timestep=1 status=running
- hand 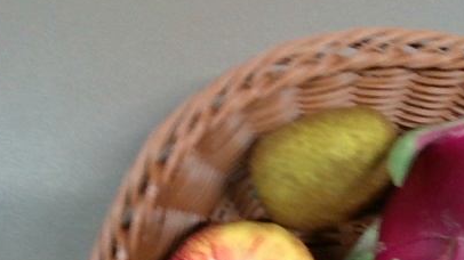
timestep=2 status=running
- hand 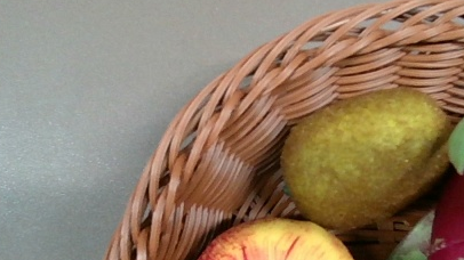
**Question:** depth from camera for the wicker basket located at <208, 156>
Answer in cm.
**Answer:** 15.6 centimeters

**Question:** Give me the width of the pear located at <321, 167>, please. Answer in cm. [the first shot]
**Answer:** 6.4 centimeters

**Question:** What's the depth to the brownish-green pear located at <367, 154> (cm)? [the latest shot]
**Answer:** 15.6 centimeters

